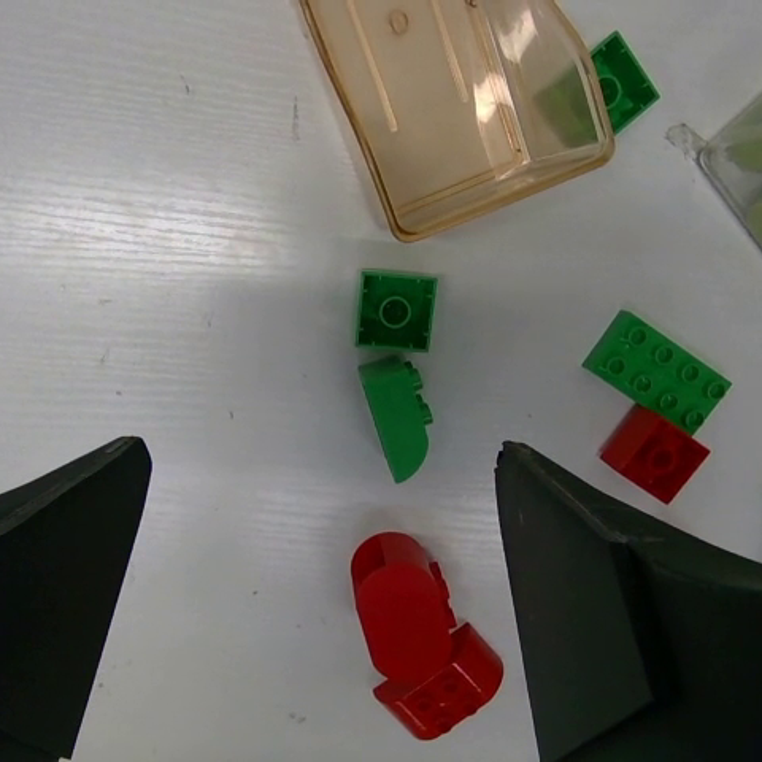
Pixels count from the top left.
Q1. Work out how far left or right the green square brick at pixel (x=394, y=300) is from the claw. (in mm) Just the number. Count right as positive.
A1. 29

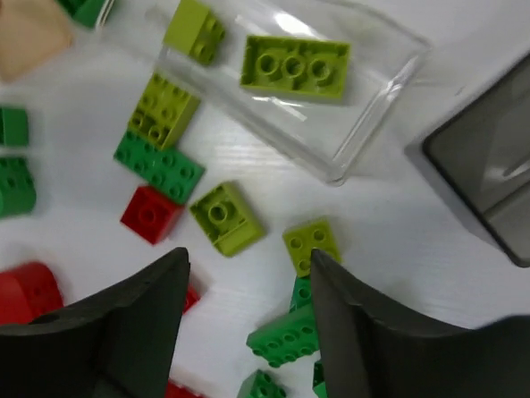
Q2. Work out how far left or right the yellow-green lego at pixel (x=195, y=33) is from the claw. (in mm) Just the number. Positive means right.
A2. -35

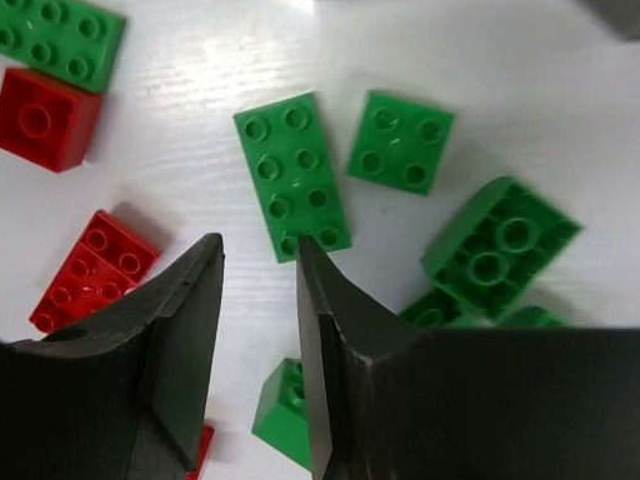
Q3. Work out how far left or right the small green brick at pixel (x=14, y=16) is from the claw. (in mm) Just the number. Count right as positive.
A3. -98

